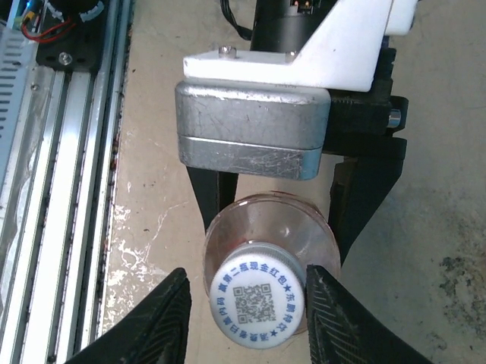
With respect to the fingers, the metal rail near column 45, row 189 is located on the left.
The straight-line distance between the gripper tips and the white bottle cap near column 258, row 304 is 0.009m.
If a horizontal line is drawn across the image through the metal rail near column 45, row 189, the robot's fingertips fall below it.
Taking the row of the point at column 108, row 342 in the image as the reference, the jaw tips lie above it.
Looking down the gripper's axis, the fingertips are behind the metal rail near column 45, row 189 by 0.206m.
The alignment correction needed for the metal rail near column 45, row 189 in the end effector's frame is 0.219m left and 0.084m down.
